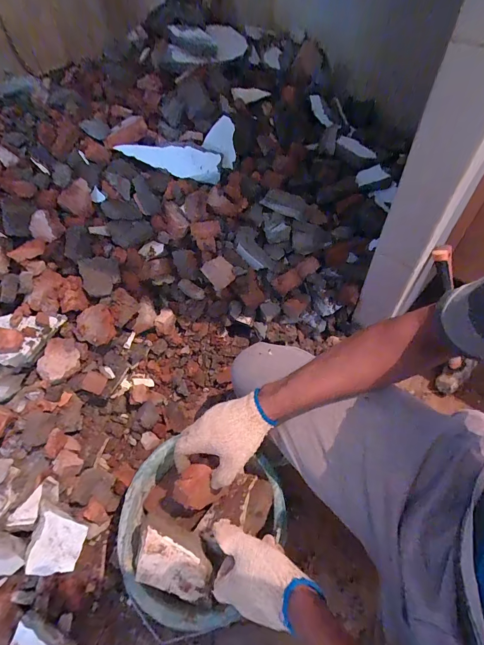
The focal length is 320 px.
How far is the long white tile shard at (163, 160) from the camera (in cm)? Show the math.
Endpoints: (113, 148), (220, 169)
Physical span ≈ 27.0 cm
Apparent span = √((220 − 113)² + (169 − 148)²) = 109 px
Depth = focal length × physical span / apparent span = 320 × 27.0 / 109 = 79.3 cm
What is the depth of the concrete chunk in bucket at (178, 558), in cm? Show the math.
Endpoints: (167, 515), (167, 593)
Physical span ≈ 11.5 cm
Apparent span = 593 − 515 = 78 px
Depth = focal length × physical span / apparent span = 320 × 11.5 / 78 = 47.2 cm
